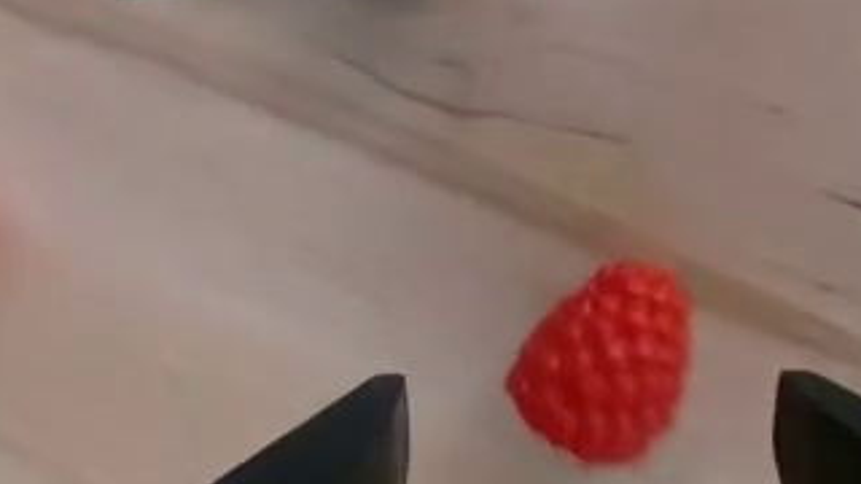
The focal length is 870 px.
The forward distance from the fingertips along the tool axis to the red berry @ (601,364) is 1 cm.
